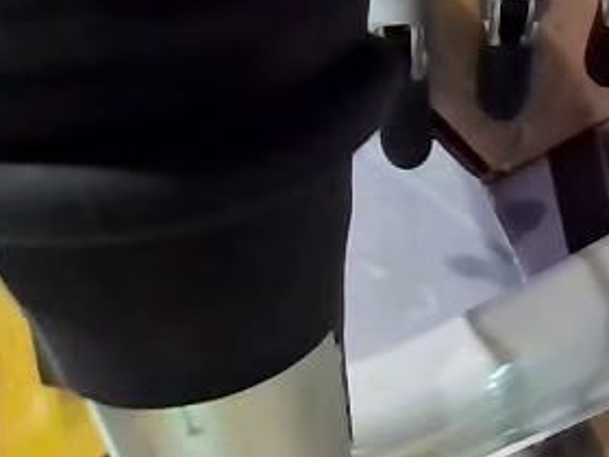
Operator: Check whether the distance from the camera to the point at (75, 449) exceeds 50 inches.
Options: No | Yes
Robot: No
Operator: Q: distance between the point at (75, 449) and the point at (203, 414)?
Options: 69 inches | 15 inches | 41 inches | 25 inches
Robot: 25 inches
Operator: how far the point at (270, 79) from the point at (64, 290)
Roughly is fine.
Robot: 1 inch.
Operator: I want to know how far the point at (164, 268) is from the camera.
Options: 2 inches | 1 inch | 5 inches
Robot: 2 inches
